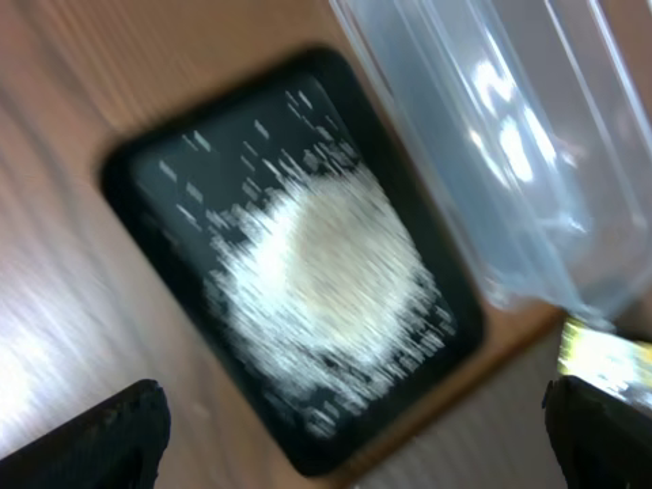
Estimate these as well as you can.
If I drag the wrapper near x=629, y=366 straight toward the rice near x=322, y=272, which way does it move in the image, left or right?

left

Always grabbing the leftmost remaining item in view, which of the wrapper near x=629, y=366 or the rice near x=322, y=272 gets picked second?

the wrapper

